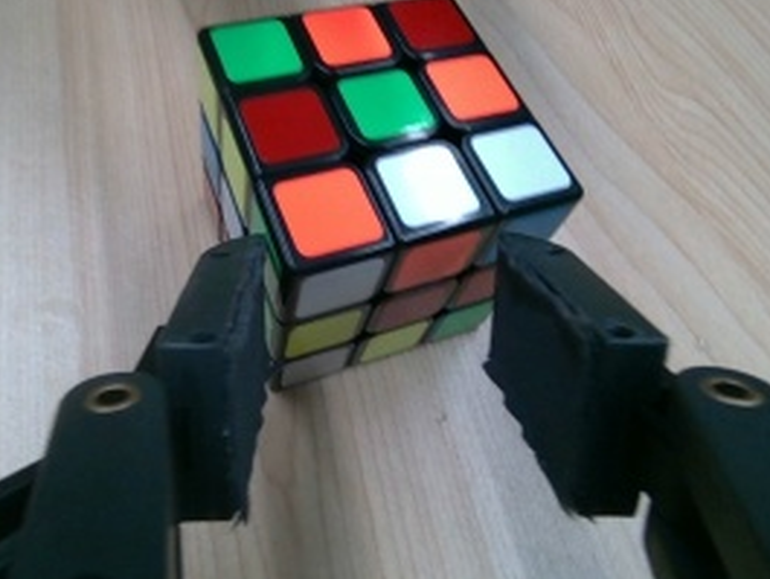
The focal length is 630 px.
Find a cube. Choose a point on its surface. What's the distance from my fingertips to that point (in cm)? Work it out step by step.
Where the fingertips would meet: pixel (377, 275), depth ≈ 11.2 cm
Cube: pixel (373, 152), depth ≈ 10.3 cm
Ahead = object depth - fingertip depth = 10.3 - 11.2 = -0.9 cm
Right of the fingertips ≈ -0.1 cm
Down from the fingertips ≈ -2.0 cm
Total distance = √(ahead² + right² + down²) = √((-0.9)² + (-0.1)² + (-2.0)²) = 2.2 cm
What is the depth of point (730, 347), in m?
0.163
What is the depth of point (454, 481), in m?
0.136
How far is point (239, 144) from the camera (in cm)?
9.9
